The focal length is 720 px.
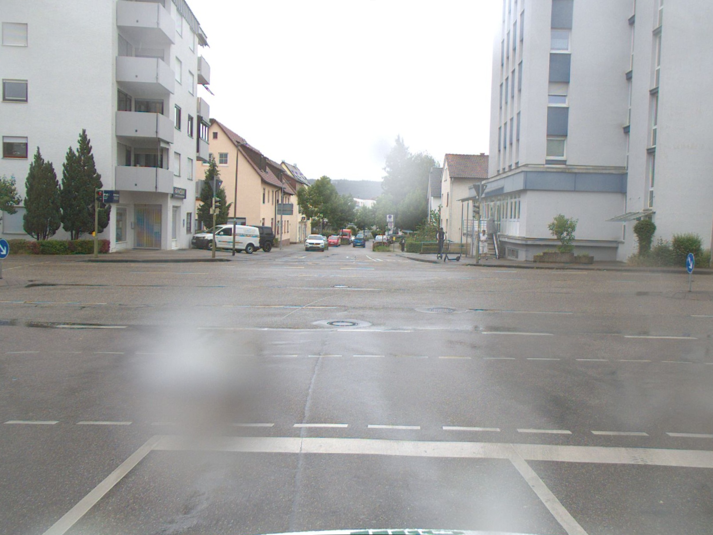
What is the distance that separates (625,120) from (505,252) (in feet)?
36.8

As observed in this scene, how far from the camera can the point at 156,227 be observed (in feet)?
139

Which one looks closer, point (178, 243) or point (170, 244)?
point (170, 244)

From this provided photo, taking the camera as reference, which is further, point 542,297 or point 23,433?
point 542,297

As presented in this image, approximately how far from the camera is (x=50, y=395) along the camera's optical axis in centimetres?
837

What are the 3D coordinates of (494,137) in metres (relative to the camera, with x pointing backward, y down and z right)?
(-51.46, -8.85, 9.91)

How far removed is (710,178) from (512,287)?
16171mm

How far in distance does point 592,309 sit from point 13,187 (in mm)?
28661

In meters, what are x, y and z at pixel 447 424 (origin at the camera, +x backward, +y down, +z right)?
(-6.99, 1.45, 0.89)

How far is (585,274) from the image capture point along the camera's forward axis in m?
29.0

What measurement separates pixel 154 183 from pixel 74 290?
54.9 feet

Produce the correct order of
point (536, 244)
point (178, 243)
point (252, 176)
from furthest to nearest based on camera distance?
point (252, 176)
point (178, 243)
point (536, 244)

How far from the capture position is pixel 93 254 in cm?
3623

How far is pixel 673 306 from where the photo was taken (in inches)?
772

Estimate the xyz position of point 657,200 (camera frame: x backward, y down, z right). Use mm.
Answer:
(-34291, -3072, 14463)

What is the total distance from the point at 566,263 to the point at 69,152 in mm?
25874

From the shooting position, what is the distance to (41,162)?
113ft

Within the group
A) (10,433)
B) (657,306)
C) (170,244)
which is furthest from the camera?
(170,244)

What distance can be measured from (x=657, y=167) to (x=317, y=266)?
55.9 feet

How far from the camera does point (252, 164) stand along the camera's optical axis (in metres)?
68.1

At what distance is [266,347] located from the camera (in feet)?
41.5

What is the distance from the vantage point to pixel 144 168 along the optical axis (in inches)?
1675

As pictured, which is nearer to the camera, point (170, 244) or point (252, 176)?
point (170, 244)
